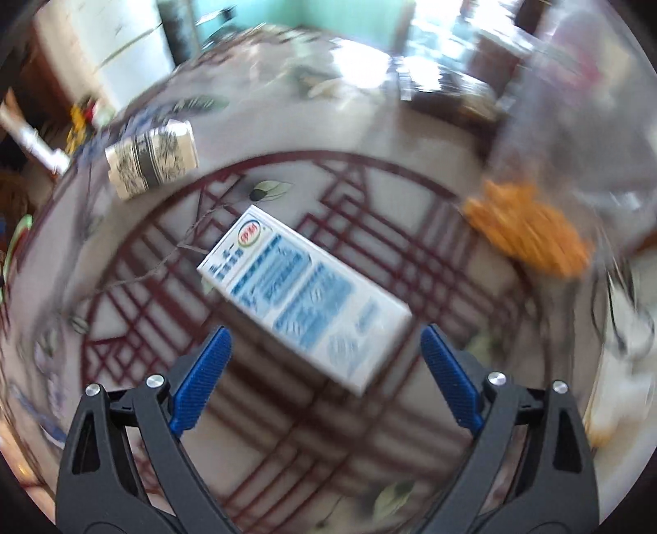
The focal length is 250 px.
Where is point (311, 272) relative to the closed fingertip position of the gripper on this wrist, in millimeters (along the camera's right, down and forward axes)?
(-9, -29, 2)

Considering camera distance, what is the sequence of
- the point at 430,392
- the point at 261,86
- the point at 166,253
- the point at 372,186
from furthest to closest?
the point at 261,86
the point at 372,186
the point at 166,253
the point at 430,392

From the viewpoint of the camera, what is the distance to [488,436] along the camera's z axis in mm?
42

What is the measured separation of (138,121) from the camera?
222 mm

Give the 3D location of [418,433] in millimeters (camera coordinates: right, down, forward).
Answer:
(63, 122, 136)

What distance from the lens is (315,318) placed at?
12.3 cm

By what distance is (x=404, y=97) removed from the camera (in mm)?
219

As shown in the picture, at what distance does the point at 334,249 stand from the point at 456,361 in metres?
0.12

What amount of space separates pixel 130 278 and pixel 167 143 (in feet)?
0.37

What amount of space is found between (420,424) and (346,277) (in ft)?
0.39

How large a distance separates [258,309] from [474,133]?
29.2 cm

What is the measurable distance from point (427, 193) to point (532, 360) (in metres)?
0.18

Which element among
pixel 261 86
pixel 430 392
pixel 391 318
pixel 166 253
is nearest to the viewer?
pixel 391 318

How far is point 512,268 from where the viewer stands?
18.4 centimetres

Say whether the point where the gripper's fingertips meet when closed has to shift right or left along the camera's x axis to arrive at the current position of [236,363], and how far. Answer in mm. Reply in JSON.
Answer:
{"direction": "left", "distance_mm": 60}

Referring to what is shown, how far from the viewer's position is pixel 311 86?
24.7 centimetres

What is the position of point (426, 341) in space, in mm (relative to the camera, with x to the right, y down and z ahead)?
(45, 38, 105)

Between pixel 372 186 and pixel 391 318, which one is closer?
pixel 391 318

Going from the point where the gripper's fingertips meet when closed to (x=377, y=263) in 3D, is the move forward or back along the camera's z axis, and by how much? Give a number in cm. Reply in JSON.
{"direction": "forward", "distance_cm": 4.7}

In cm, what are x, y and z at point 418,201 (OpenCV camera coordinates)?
(7.6, -4.7, 19.8)

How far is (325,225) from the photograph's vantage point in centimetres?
18.4

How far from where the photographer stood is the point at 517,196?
15.9cm

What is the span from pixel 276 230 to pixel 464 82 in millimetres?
308

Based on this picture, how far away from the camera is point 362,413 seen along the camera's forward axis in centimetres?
14.0

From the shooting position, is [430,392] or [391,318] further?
[430,392]

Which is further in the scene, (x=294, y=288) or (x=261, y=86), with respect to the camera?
(x=261, y=86)

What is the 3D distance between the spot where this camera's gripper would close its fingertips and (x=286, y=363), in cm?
4.6
